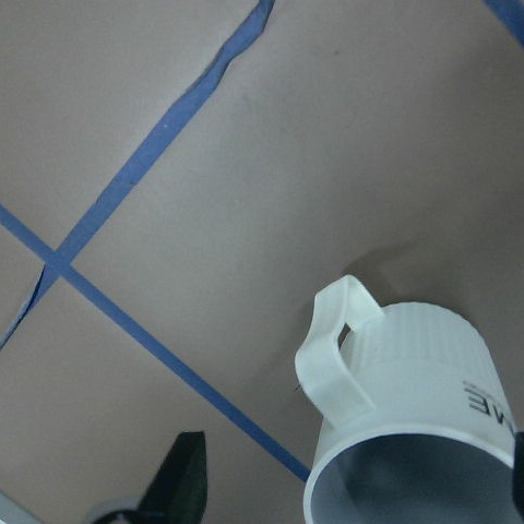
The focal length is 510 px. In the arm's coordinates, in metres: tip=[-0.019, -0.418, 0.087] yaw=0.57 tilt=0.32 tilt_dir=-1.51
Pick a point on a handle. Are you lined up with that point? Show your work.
Handle: at (335, 355)
Spot straight below the gripper: (358, 420)
Offset right in the image ≈ -0.009 m
Offset up in the image ≈ 0.021 m
Image right, in the arm's axes = (cos(yaw), sin(yaw)) = (cos(0.57), sin(0.57)) = (0.842, 0.540)
Image up, in the arm's axes = (-sin(yaw), cos(yaw)) = (-0.540, 0.842)
Move = offset right × image right + offset up × image up = -0.009 × (0.842, 0.540) + 0.021 × (-0.540, 0.842) = (-0.019, 0.013) m
Target = tip + move = (-0.019, -0.418) + (-0.019, 0.013) = (-0.038, -0.405) m
Length of the move = √((-0.019)² + 0.013²) = 0.023 m
Lined up (within 0.02 m)? 0.023 ≥ 0.02, so no
